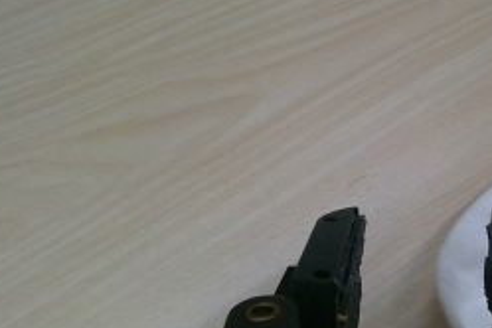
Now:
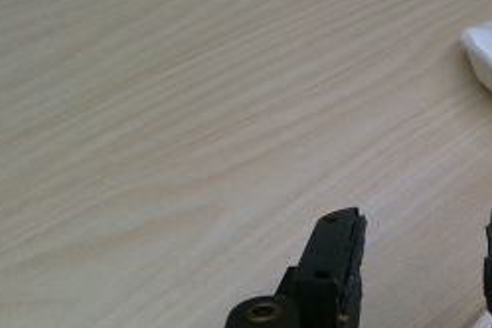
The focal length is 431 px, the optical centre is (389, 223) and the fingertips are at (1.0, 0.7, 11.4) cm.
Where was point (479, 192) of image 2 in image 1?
[490, 95]
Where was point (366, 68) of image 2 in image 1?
out of view
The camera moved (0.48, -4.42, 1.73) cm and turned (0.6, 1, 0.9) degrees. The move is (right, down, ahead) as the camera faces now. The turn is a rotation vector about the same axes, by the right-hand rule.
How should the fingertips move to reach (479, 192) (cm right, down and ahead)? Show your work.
Match in image 1: (490, 95)
Lens distortion: small
With the camera's turn undone = (490, 95) rotated by (-0.6, -1, -0.9) degrees = (480, 99)
Parallax in y = 99 − 192 = -93 px
Pixels from centre = 99 − 223 = -124 px
Depth = (focal length × move down − pixels from centre × move ahead) / parallax = (431 × (-4.42) − (-124) × 1.73) / (-93) = (-1905.02 − (-214.52)) / (-93) = -1690.5 / (-93) = 18.2 cm
Right of the camera = (x − centre x) × depth / focal length = (479 − 389) × 18.2 / 431 = 3.8 cm
Down from the camera = (y − centre y) × depth / focal length = (192 − 223) × 18.2 / 431 = -1.3 cm
Offset = (right, down, depth) − fingertips = (3.8, -1.3, 18.2) − (1.0, 0.7, 11.4) = (2.8, -2.0, 6.8) cm
Between the fingers? no
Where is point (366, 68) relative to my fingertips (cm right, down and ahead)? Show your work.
Match in image 1: out of view, so can't triangulate
Estimated depth ≈ 21.1 cm
Right of the camera = (x − centre x) × depth / focal length = (366 − 389) × 21.1 / 431 = -1.1 cm
Down from the camera = (y − centre y) × depth / focal length = (68 − 223) × 21.1 / 431 = -7.6 cm
Offset = (right, down, depth) − fingertips = (-1.1, -7.6, 21.1) − (1.0, 0.7, 11.4) = (-2.1, -8.3, 9.7) cm
Between the fingers? no
